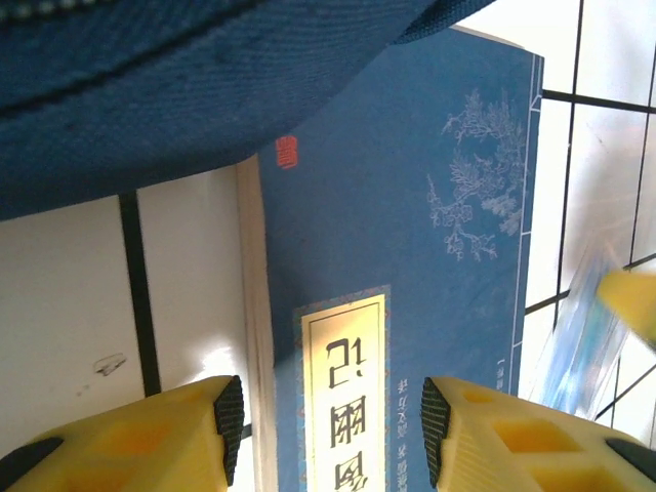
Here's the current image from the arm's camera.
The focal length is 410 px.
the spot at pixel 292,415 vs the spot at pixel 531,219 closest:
The spot at pixel 292,415
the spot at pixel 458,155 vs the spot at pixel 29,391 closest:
The spot at pixel 29,391
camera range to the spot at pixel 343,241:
11.2 cm
